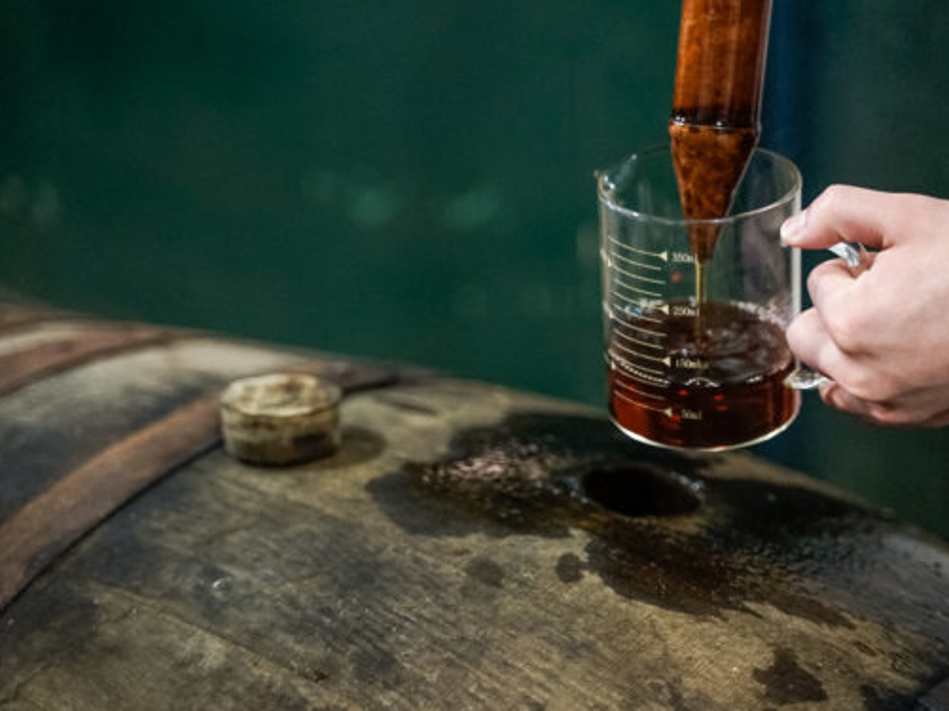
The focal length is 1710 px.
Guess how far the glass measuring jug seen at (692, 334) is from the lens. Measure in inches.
Approximately 28.3 inches.

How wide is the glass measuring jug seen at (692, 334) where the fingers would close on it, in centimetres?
Approximately 8.3 centimetres.

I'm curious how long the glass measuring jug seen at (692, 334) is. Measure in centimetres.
Approximately 12.9 centimetres.

